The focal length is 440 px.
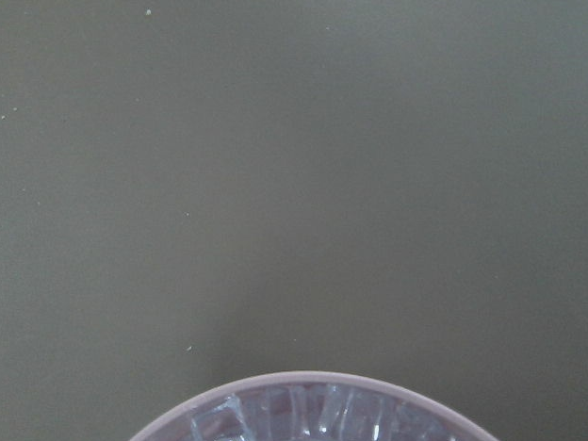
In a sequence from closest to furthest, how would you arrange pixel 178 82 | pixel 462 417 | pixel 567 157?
pixel 462 417 < pixel 567 157 < pixel 178 82

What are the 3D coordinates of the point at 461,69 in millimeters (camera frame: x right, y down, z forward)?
(104, -94, 272)

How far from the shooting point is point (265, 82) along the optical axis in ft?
0.93

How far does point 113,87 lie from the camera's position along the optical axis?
29.3cm

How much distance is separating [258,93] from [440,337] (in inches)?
7.23

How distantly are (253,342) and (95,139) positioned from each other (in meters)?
0.17

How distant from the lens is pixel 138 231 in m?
0.27

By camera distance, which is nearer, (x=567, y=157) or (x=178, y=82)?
(x=567, y=157)

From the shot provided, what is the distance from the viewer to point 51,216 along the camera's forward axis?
10.98 inches

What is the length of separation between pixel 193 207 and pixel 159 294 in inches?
2.20

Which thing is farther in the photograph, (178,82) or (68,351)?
(178,82)

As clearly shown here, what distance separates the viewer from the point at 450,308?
0.24 m

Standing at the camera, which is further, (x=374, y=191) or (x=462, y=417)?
(x=374, y=191)

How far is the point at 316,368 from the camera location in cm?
24.5

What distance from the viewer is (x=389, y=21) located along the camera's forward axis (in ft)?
0.93

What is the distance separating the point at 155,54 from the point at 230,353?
201 mm

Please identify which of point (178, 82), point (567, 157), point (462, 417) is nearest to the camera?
point (462, 417)

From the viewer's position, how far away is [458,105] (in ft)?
0.88

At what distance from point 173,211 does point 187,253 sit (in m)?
0.03

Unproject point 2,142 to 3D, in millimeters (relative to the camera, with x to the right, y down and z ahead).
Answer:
(-195, -52, 293)

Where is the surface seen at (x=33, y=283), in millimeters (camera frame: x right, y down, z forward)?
(-161, 39, 271)

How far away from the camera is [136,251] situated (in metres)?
0.27

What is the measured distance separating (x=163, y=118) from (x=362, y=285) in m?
0.17
